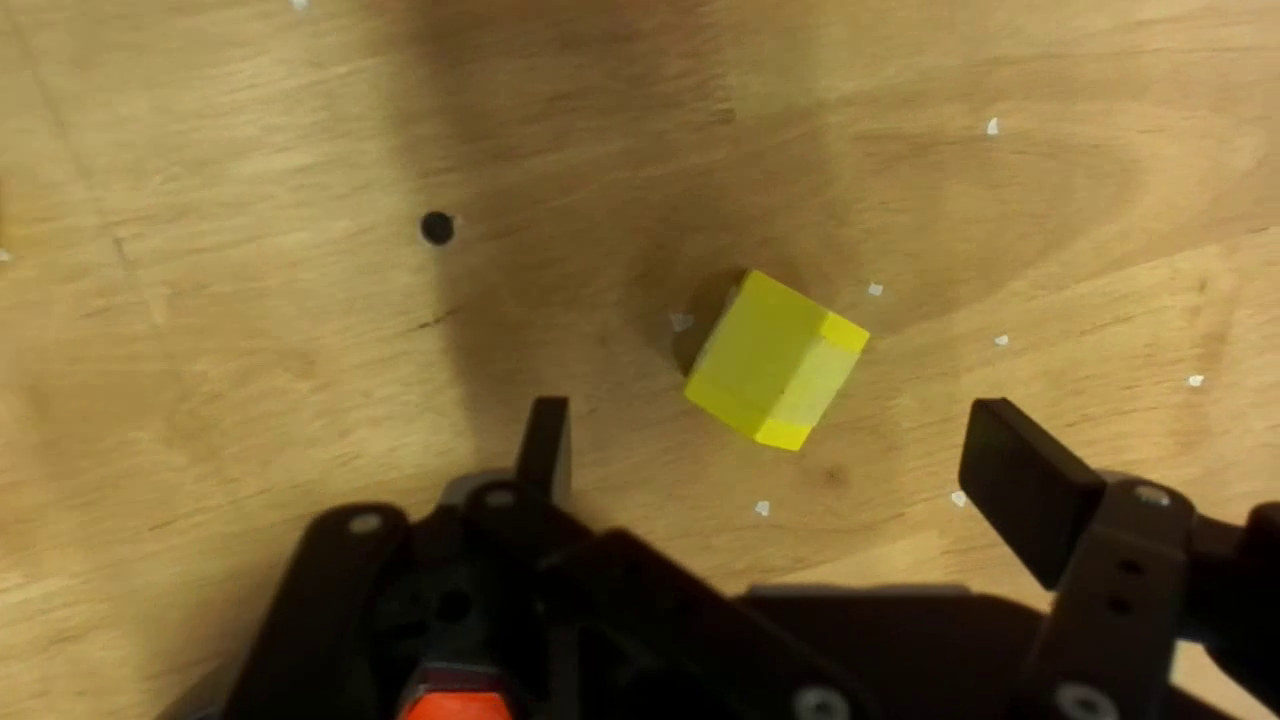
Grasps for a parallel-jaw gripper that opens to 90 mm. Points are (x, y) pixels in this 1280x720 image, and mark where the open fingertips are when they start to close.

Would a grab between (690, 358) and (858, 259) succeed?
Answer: No

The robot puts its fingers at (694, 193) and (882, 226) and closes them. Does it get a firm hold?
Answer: No

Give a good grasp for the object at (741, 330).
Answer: [[674, 457], [859, 248]]

